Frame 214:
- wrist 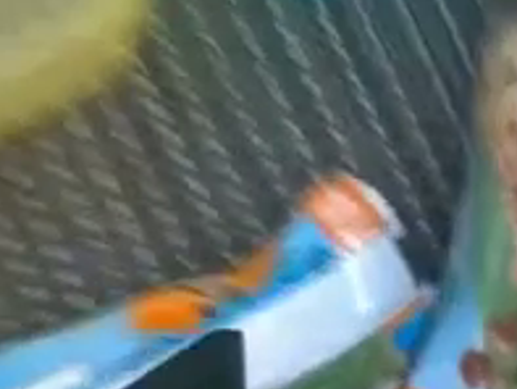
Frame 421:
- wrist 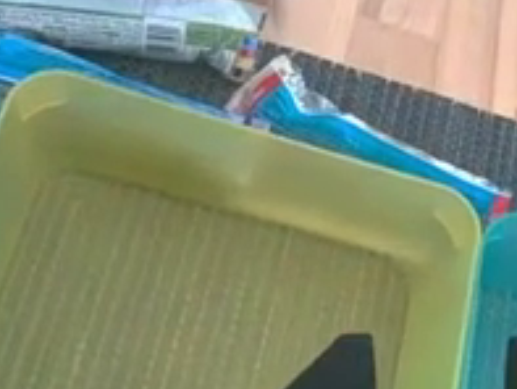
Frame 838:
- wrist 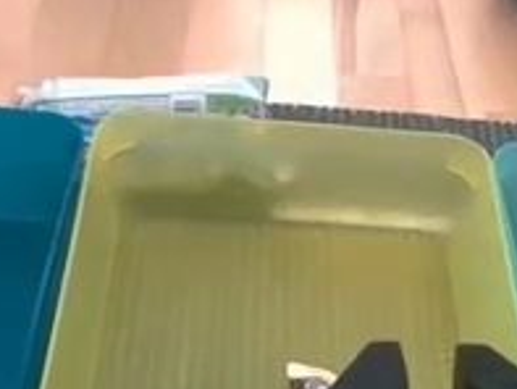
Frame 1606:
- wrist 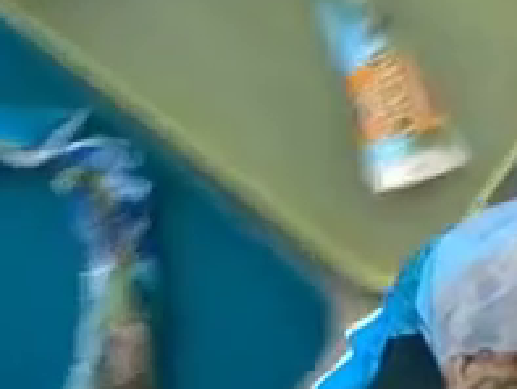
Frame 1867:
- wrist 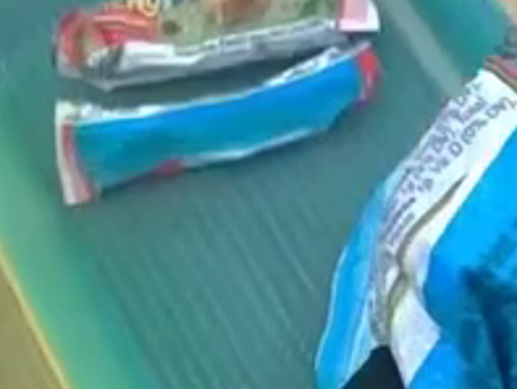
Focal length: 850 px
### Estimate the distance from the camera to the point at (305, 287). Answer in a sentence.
The depth is 34.1 cm.

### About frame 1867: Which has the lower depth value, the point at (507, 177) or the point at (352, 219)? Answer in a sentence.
The point at (507, 177) sits closer.

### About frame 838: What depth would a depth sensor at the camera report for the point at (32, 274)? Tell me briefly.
About 42.9 cm.

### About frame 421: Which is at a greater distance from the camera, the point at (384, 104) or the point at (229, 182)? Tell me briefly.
Farther: the point at (384, 104)

